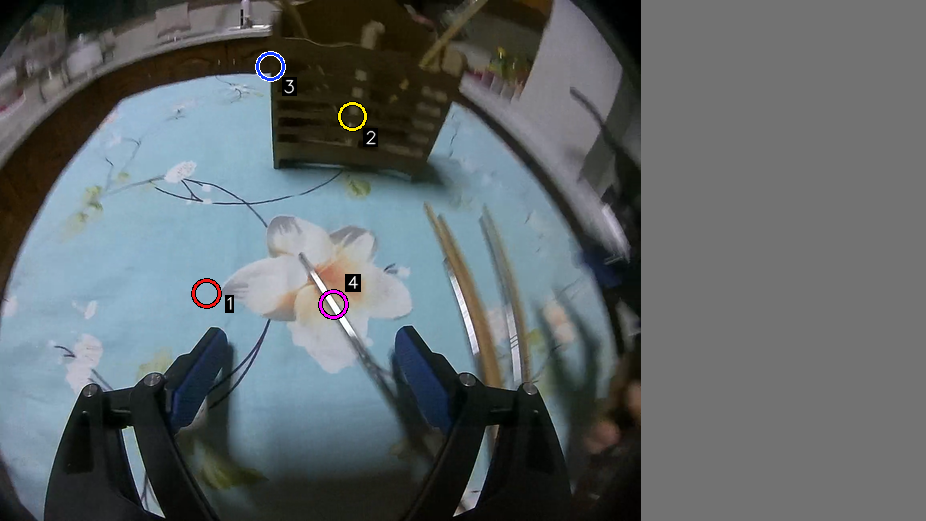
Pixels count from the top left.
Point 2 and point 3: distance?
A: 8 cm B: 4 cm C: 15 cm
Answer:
A
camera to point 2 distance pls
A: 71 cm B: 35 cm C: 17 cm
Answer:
C
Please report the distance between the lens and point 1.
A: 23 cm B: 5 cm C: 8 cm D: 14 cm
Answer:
D
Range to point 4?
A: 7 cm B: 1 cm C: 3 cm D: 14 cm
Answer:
D
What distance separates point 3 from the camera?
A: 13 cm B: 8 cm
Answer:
A
